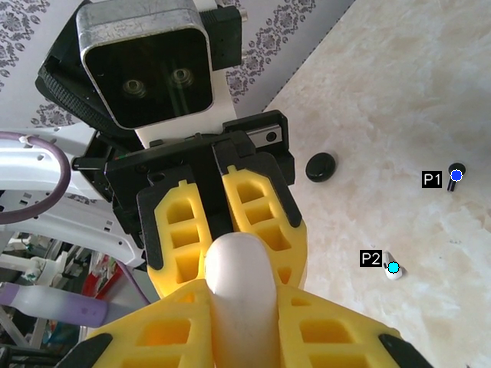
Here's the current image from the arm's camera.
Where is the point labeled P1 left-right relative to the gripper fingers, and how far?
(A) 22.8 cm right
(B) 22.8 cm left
(A) 22.8 cm right
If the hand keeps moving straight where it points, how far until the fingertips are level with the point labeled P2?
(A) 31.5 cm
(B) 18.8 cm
(B) 18.8 cm
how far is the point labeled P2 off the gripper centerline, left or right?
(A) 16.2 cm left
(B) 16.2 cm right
(B) 16.2 cm right
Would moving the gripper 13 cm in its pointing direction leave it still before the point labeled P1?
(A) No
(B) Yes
(B) Yes
